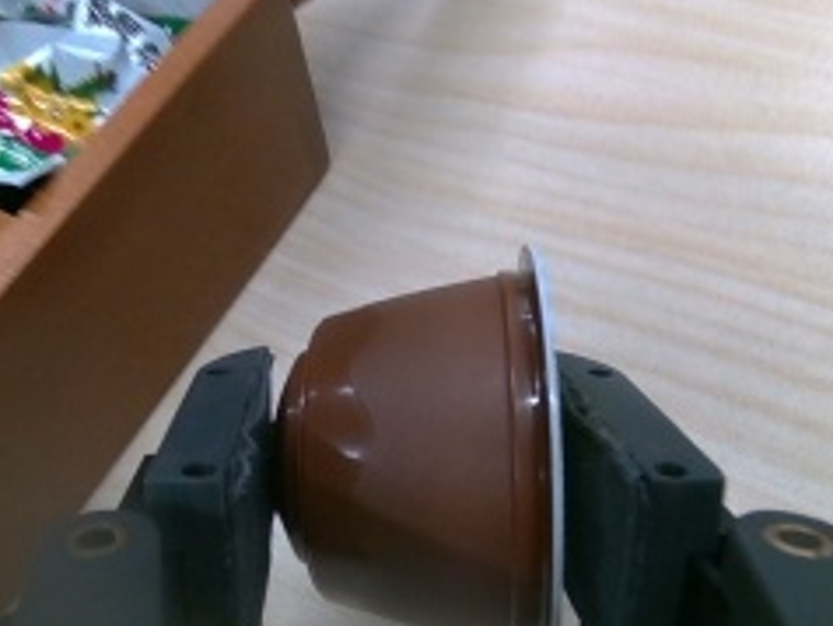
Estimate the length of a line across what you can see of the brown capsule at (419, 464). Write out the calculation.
Actual size ≈ 3.1 cm
Edge pixels: (282, 468), (559, 460)
Apparent size = √((559 - 282)² + (468 - 460)²) = 277 px
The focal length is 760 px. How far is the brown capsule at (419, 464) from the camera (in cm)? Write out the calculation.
Depth = focal length · actual size / apparent size = 760 · 3.1 / 277 = 8.5 cm
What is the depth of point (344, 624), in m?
0.130
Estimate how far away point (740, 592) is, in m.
0.065
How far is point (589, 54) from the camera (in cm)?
17.8
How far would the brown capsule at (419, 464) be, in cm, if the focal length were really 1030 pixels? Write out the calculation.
Depth = focal length · actual size / apparent size = 1030 · 3.1 / 277 = 11.5 cm
